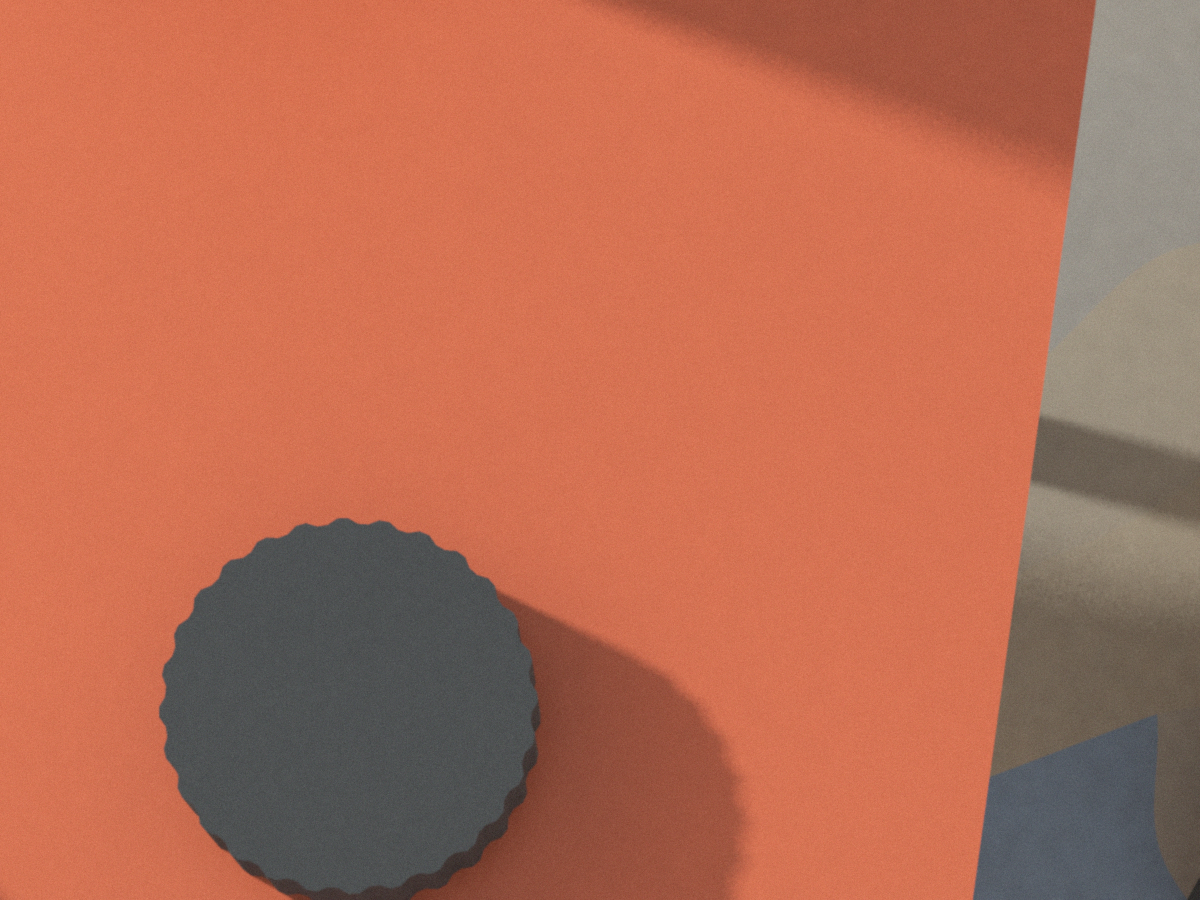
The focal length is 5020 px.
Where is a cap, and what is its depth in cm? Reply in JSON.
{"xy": [351, 712], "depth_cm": 50.5}
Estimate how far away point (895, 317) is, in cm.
52.9
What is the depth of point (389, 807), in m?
0.503
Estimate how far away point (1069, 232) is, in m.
1.198
